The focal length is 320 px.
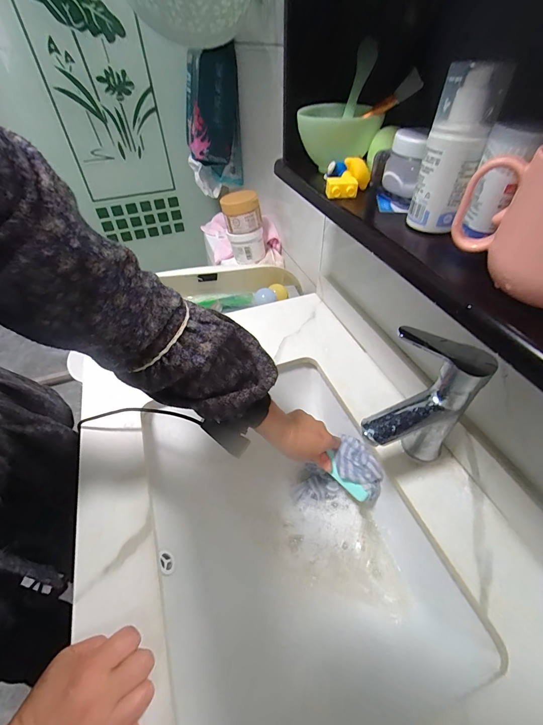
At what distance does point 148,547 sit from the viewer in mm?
374

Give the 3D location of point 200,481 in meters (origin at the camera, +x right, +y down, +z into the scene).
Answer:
(-0.115, 0.193, 0.525)

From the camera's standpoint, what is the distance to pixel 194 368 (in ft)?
1.088

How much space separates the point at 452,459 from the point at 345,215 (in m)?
0.347

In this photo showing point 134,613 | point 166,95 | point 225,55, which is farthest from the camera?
point 166,95

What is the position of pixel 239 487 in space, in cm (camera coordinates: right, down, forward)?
(-5.3, 20.7, 53.8)

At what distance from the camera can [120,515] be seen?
1.313 ft

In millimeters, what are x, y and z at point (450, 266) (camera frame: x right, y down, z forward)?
(155, -83, 279)

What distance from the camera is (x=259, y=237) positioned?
2.880 ft

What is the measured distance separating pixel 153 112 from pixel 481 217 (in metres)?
1.186

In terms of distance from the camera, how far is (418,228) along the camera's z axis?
29.7cm

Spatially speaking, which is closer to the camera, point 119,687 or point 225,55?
point 119,687

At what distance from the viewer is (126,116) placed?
1019mm

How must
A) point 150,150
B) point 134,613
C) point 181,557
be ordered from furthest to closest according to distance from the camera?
point 150,150 > point 181,557 > point 134,613

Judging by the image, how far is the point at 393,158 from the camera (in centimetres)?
32.7

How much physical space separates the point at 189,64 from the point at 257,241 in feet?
1.769

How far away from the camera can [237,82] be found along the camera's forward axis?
866 millimetres

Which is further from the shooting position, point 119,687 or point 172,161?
point 172,161

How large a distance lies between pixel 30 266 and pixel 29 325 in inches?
2.48

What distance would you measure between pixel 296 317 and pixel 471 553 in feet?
1.495

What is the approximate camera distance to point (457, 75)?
9.07 inches

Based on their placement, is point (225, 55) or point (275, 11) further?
point (225, 55)

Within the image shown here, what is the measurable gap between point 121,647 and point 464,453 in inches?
17.18
